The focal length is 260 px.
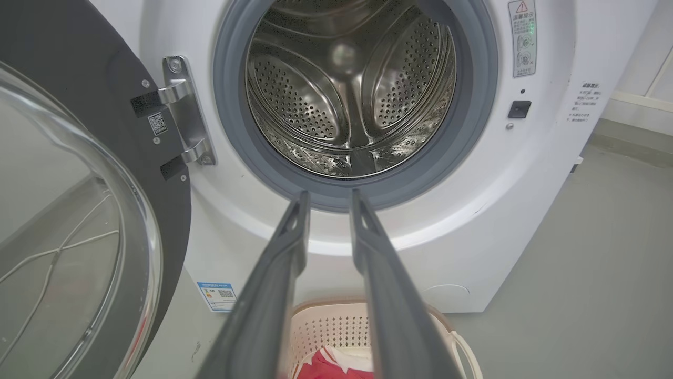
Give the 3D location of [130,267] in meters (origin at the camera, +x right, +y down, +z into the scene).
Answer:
(-0.187, 0.078, 0.232)

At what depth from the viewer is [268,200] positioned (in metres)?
0.405

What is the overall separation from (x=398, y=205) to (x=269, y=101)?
0.487 metres

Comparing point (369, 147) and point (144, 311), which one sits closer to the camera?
point (144, 311)

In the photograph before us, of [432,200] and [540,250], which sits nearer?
[432,200]

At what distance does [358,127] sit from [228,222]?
46.0 cm

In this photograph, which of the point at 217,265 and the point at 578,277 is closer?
the point at 217,265

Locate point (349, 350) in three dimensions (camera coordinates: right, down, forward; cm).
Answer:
(3.1, 33.9, 51.7)

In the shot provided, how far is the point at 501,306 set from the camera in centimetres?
59.6

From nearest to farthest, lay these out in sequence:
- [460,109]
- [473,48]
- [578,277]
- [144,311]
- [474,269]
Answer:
[144,311], [473,48], [460,109], [474,269], [578,277]

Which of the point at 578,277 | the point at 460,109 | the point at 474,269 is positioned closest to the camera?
the point at 460,109

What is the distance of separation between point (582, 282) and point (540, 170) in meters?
0.540

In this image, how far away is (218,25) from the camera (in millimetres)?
270

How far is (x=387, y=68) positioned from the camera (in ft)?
2.131

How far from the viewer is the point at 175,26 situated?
270 mm

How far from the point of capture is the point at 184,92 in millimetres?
299

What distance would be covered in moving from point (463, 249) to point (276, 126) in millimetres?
553

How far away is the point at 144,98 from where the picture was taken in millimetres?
252

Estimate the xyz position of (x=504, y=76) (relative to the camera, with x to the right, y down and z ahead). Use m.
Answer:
(0.196, -0.123, 0.291)

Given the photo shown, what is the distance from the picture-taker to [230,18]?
0.264 m

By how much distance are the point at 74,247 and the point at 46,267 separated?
24 mm

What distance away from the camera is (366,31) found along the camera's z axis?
0.596m

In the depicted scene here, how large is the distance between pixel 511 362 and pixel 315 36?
814mm
